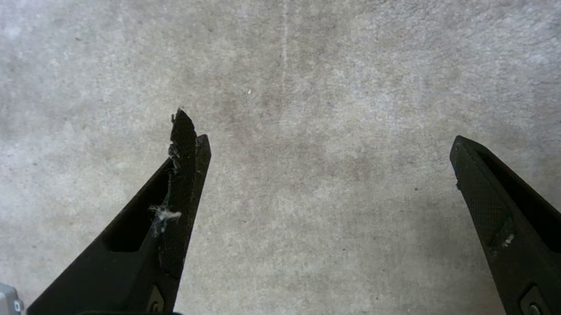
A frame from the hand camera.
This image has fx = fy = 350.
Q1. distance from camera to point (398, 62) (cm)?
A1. 27.2

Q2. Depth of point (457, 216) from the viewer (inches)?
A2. 11.2

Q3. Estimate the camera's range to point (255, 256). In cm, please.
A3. 36.9

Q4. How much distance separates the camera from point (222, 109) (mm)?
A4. 339

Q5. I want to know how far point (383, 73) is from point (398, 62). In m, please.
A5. 0.014

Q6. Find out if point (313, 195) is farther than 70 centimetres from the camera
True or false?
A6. False

